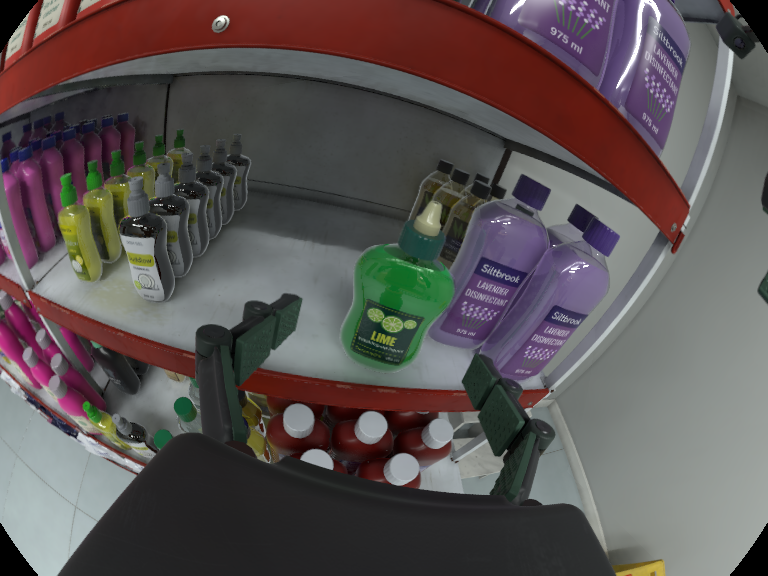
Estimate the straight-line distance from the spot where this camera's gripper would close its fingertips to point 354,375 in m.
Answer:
0.150

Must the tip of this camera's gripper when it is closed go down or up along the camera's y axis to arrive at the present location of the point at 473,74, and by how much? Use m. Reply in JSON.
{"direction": "up", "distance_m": 0.153}

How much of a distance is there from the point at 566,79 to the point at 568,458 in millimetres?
2233

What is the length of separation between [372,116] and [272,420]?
63.2 centimetres

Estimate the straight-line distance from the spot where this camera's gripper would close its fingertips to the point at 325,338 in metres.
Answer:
0.181

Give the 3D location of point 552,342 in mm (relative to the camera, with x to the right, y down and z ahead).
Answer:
(209, 68, 287)

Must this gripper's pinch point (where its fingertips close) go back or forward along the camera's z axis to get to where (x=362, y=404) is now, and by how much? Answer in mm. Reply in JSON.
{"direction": "forward", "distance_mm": 137}

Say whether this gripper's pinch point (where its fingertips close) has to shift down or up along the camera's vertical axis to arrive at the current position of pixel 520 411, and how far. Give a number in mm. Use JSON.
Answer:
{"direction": "down", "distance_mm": 23}

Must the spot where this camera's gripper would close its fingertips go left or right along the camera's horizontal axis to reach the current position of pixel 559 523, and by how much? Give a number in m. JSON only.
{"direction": "right", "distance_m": 0.036}

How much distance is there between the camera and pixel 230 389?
0.230 feet

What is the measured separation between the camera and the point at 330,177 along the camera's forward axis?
61.8cm

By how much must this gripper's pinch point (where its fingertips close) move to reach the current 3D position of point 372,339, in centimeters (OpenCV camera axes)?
(-1.3, 1.5, 10.9)

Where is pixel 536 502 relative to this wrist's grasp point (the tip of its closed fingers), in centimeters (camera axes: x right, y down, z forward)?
(3.8, 1.7, -12.0)

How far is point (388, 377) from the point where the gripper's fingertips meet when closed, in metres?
0.159

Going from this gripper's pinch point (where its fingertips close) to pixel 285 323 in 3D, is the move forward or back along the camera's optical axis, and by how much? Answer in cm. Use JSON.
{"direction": "back", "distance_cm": 2.0}

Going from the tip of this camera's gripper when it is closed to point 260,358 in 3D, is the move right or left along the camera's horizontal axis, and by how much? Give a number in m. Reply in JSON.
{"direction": "left", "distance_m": 0.062}

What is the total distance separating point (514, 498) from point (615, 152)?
22.4 cm

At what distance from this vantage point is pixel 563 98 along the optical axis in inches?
4.44

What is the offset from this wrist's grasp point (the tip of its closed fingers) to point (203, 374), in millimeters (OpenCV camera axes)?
(-66, -7, -87)

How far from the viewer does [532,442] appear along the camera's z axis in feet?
0.288
